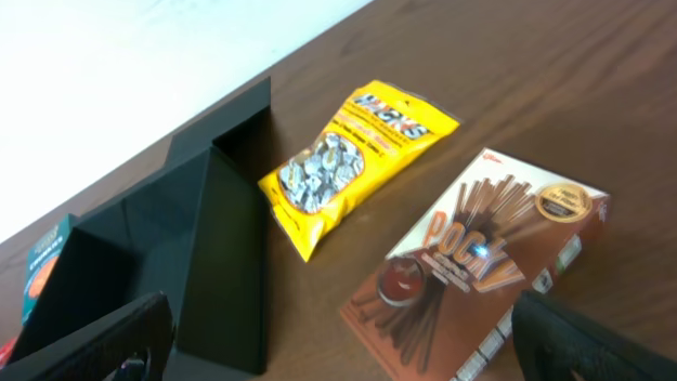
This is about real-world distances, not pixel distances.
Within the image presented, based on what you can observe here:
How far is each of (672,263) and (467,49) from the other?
246 millimetres

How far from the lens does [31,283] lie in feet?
1.42

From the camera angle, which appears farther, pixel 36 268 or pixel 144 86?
pixel 144 86

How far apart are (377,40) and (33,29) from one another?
495 millimetres

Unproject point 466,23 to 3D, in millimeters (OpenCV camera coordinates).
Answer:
(134, -176, 367)

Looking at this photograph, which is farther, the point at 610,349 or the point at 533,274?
the point at 533,274

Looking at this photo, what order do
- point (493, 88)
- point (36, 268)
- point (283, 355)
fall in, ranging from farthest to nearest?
point (36, 268), point (493, 88), point (283, 355)

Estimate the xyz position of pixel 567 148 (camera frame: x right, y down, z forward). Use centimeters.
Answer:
(15.2, -2.8, 23.3)

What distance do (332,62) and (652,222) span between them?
377 millimetres

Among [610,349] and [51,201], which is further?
[51,201]

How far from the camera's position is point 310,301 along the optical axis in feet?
0.87

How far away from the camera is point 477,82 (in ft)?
1.02

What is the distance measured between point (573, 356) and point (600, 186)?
18.0 centimetres

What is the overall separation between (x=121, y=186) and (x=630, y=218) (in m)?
0.65

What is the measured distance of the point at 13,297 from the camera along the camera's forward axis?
0.54 meters

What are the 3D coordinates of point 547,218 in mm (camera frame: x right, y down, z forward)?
(113, 15, 190)

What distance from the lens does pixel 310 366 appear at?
23.5cm

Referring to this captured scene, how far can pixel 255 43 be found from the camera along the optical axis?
0.54 meters

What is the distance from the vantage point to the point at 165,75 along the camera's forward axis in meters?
0.56

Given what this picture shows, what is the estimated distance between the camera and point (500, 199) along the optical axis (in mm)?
210

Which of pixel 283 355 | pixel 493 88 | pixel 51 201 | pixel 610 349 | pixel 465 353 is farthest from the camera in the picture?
pixel 51 201

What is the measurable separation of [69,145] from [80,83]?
0.436ft

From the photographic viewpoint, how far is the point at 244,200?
0.32m
